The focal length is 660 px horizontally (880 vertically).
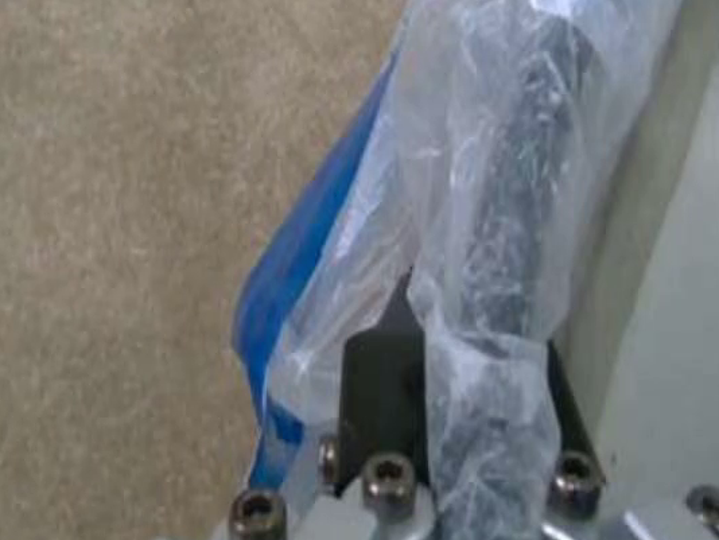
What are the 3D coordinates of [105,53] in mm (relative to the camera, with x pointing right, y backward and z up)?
(-168, -452, 108)

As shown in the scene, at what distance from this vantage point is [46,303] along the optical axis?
14.98 inches

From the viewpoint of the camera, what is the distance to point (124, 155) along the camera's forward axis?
423 mm

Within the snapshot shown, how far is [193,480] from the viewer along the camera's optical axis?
35.0cm

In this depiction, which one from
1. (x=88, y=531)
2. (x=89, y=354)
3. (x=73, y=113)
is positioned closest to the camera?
(x=88, y=531)

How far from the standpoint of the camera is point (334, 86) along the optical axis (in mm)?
463

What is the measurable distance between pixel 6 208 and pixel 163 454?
0.506 ft

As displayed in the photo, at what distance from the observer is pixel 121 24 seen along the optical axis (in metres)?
0.464

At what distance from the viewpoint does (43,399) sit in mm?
359

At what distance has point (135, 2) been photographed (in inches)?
18.60

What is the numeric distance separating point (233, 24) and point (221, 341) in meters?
0.184

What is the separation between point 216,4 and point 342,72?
3.85 inches

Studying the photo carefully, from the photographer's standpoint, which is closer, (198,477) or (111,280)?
(198,477)

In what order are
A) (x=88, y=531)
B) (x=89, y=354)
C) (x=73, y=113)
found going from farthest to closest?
(x=73, y=113) → (x=89, y=354) → (x=88, y=531)

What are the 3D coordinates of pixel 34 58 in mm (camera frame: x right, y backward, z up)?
(-212, -445, 103)

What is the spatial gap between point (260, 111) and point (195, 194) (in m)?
0.064

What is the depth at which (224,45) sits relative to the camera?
1.529 ft

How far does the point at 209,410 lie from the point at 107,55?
205 millimetres

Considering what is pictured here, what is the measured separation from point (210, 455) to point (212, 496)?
0.017 meters

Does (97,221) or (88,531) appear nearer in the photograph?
(88,531)

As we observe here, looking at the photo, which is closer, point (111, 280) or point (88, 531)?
point (88, 531)

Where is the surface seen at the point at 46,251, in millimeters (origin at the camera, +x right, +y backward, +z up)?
(-182, -393, 8)

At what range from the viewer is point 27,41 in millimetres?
450
